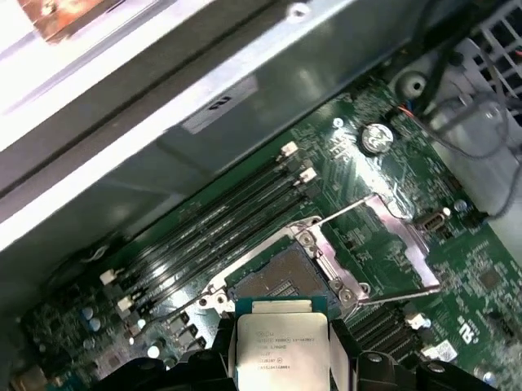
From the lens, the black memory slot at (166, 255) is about 22.0cm away.
